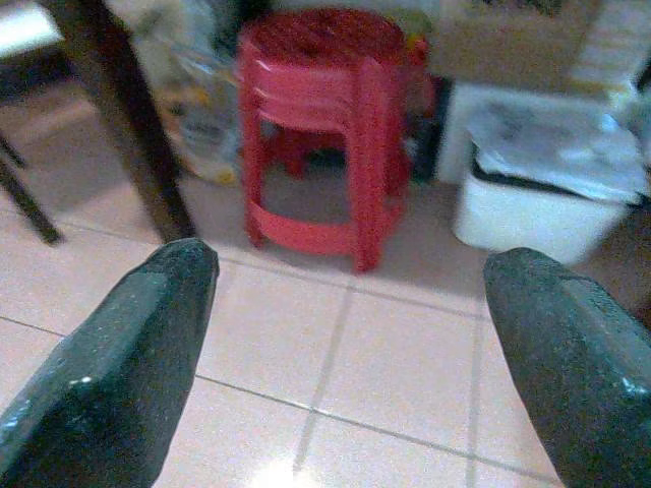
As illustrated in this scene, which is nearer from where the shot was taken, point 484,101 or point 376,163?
point 376,163

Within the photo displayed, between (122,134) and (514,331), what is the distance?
85.9cm

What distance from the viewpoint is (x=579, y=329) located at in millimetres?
65

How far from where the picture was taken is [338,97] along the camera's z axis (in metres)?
0.666

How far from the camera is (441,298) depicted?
2.987ft

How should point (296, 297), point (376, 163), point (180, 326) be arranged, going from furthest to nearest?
point (296, 297)
point (376, 163)
point (180, 326)

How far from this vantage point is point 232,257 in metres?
0.995

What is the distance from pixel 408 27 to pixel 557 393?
1.025 m

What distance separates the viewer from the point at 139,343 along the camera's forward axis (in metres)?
0.061

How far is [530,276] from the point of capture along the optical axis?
3.19 inches

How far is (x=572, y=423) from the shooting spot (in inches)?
2.65

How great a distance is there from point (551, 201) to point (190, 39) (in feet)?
3.133

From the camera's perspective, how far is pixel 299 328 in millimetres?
873

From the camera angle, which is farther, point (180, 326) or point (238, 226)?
point (238, 226)

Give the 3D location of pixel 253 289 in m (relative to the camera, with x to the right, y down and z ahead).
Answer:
(-0.168, 0.115, 0.937)

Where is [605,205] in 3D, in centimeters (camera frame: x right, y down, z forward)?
(53.9, -6.3, 79.3)

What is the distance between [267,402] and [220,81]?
68.8cm

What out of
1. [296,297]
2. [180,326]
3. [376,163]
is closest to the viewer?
[180,326]

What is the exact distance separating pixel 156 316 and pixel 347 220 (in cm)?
101.0

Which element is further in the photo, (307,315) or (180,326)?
(307,315)

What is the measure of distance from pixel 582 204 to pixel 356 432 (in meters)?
0.617

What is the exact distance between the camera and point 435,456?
0.708m

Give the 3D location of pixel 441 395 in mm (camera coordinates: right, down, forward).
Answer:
(216, 298, 774)
